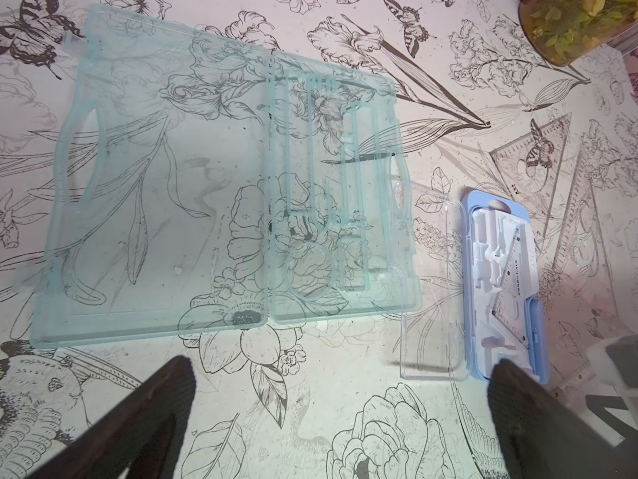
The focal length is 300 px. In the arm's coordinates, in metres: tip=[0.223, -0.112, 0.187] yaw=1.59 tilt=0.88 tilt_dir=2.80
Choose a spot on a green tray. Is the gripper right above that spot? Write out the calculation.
Green tray: at (158, 196)
Going straight down, the gripper lands at: (258, 341)
Offset right in the picture: about -0.089 m
Offset up in the picture: about 0.105 m
Picture right, in the arm's axes = (cos(yaw), sin(yaw)) = (cos(1.59), sin(1.59)) = (-0.019, 1.000)
Picture up, in the arm's axes = (-sin(yaw), cos(yaw)) = (-1.000, -0.019)
Move = offset right * picture right + offset up * picture up = -0.089 * (-0.019, 1.000) + 0.105 * (-1.000, -0.019) = (-0.103, -0.091) m
Target = tip + move = (0.223, -0.112) + (-0.103, -0.091) = (0.120, -0.203) m
Distance to move = sqrt((-0.103)^2 + (-0.091)^2) = 0.137 m
Lined up (within 0.02 m)? 0.137 >= 0.02, so no
